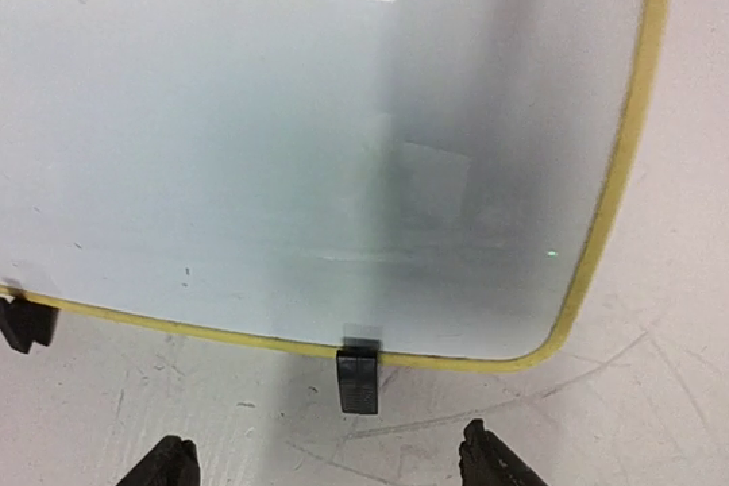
Operator: The yellow strip is to the right of the end effector, true? Return a boolean.
Robot: true
Operator: The yellow strip: still ahead of the fingertips after they advance 7 cm in the direction they face? Return a boolean.
Robot: false
Operator: Suppose you drive the end effector forward by 10 cm. Would you still come up short of the whiteboard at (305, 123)? Return a boolean.
Robot: false
Operator: Looking through the gripper camera, what's the vertical distance between the gripper's aim line and the whiteboard (centimeters)?
Robot: up 6.1 cm
Operator: What lateral offset separates the whiteboard from the gripper's fingertips (centimeters)?
Robot: left 0.7 cm
